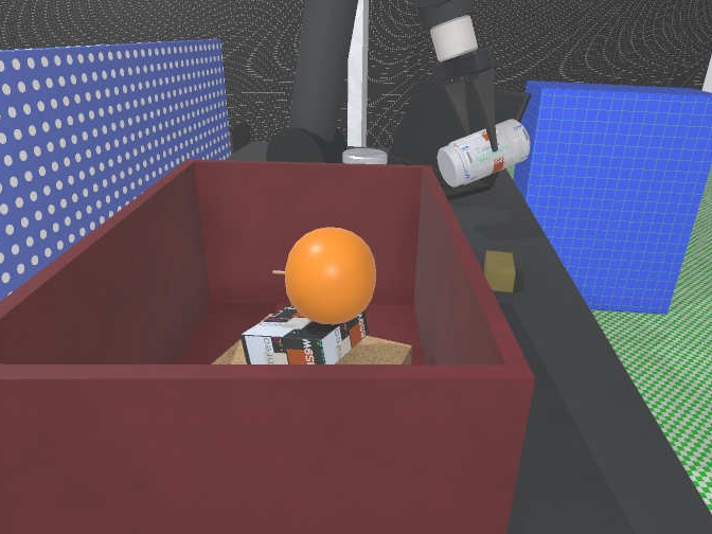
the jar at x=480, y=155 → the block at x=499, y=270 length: 0.200 meters
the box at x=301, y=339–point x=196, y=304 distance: 0.203 meters
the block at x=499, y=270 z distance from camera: 0.661 meters
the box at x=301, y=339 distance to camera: 0.418 meters
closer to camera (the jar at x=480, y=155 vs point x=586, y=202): the jar at x=480, y=155
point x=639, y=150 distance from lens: 1.670 meters
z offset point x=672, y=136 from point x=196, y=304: 1.064 meters
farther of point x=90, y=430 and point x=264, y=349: point x=264, y=349
